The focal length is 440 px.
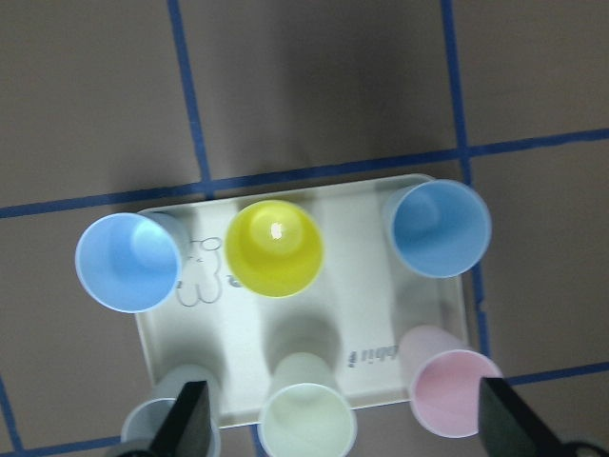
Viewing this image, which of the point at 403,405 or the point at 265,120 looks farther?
the point at 403,405

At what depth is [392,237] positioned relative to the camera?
339 mm

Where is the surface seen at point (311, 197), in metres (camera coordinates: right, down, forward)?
(0.004, -0.030, 0.402)

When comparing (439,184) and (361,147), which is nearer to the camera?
(439,184)

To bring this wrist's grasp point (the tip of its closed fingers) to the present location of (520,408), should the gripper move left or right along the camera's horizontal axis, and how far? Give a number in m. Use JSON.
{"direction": "right", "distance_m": 0.047}

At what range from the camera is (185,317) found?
415 millimetres

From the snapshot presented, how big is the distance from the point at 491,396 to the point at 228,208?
1.001 ft

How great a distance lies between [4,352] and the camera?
41.4 cm

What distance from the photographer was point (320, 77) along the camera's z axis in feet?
1.285

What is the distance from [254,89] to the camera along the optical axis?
1.281ft

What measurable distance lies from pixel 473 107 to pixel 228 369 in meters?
0.336

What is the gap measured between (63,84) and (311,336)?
0.317m

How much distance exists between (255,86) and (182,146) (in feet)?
0.276

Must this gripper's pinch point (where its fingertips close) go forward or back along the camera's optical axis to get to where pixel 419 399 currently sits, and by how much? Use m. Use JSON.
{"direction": "forward", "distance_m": 0.200}

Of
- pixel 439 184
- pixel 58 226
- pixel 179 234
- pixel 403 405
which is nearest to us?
pixel 439 184

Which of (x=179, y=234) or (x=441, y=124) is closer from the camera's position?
(x=179, y=234)

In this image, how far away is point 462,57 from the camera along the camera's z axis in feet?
1.296

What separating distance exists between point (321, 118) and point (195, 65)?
119 millimetres

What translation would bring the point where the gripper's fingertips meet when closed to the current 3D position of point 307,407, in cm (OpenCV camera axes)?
(-1.2, 9.6, 22.2)

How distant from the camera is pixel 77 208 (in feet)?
1.309

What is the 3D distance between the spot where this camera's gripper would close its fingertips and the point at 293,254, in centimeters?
21.8

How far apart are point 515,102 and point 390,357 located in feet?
0.873

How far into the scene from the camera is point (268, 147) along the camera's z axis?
1.305 feet

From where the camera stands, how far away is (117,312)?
0.414 metres

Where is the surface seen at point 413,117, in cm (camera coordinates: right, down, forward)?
(9.6, -10.2, 40.0)

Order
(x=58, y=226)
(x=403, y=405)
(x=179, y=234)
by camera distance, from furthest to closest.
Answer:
(x=403, y=405) → (x=58, y=226) → (x=179, y=234)

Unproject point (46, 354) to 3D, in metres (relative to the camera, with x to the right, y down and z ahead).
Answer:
(-0.247, 0.118, 0.416)
